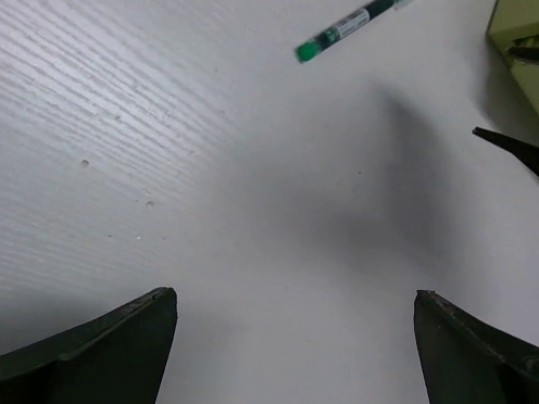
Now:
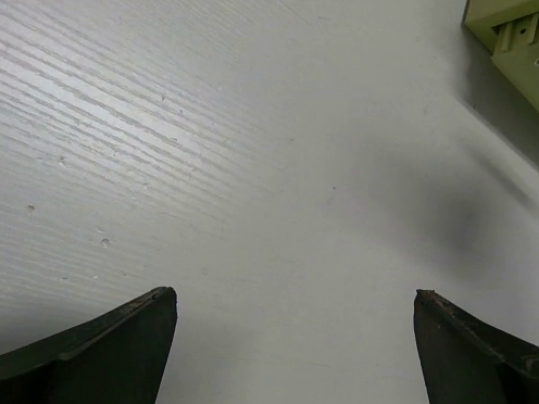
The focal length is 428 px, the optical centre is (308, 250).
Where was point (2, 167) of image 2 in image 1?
[62, 119]
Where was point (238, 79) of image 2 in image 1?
[285, 61]
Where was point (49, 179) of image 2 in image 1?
[104, 136]
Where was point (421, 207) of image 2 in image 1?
[433, 205]
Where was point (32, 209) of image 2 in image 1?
[86, 163]
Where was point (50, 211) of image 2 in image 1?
[102, 167]
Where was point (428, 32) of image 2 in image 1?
[456, 37]
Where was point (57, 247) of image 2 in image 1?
[104, 204]
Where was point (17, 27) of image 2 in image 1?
out of view
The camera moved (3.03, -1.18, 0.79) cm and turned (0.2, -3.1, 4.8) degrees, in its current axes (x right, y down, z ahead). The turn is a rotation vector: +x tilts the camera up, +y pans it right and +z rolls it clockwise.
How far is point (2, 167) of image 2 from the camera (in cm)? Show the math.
Match in image 1: (62, 119)
Lens distortion: small
Corrected for the turn = (62, 119) rotated by (-0.2, 3.1, -4.8) degrees = (83, 144)
Parallax in x = 83 - 2 = 81 px
Pixels from centre = 83 - 308 = -225 px
Depth = (focal length * move right - pixels from centre * move ahead) / parallax = (428 * 3.03 - (-225) * 0.79) / 81 = (1296.84 - (-177.75)) / 81 = 1474.59 / 81 = 18.2 cm
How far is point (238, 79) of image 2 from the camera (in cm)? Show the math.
Match in image 1: (285, 61)
Lens distortion: small
Corrected for the turn = (285, 61) rotated by (-0.2, 3.1, -4.8) degrees = (293, 65)
Parallax in x = 293 - 238 = 55 px
Pixels from centre = 293 - 308 = -15 px
Depth = (focal length * move right - pixels from centre * move ahead) / parallax = (428 * 3.03 - (-15) * 0.79) / 55 = (1296.84 - (-11.85)) / 55 = 1308.69 / 55 = 23.8 cm
